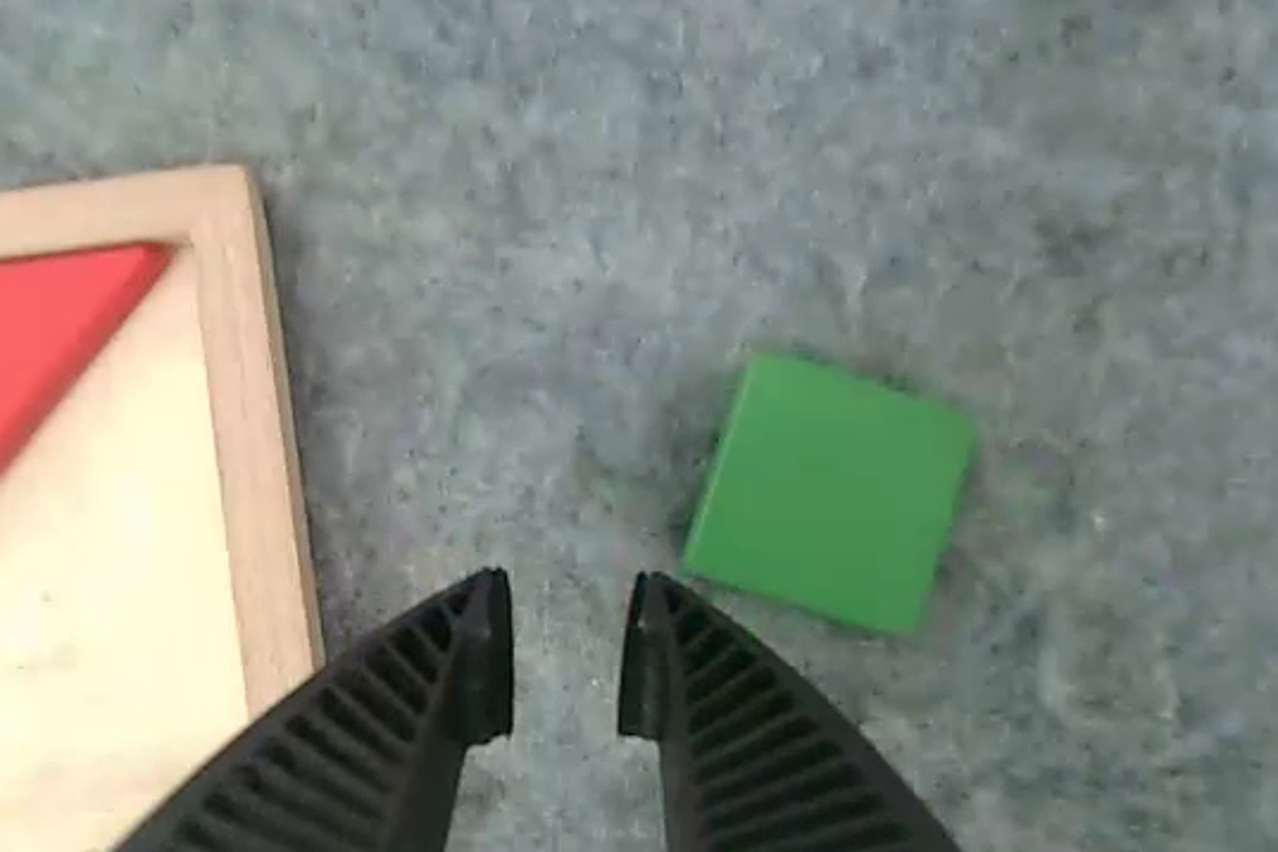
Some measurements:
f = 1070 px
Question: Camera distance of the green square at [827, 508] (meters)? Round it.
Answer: 0.16

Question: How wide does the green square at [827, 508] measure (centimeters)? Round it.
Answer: 4

